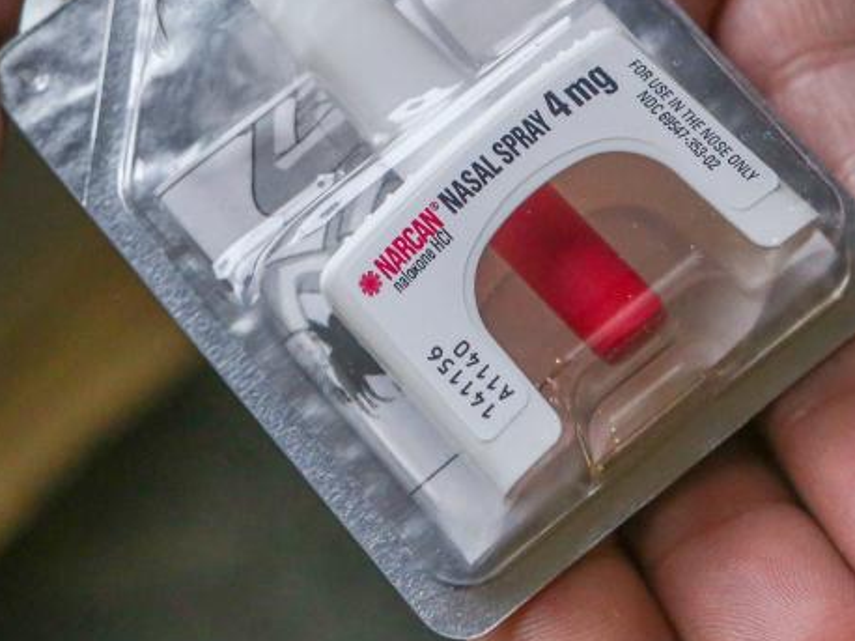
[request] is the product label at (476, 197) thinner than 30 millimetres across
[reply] Nope.
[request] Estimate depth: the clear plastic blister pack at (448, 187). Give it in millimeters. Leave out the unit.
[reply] 306
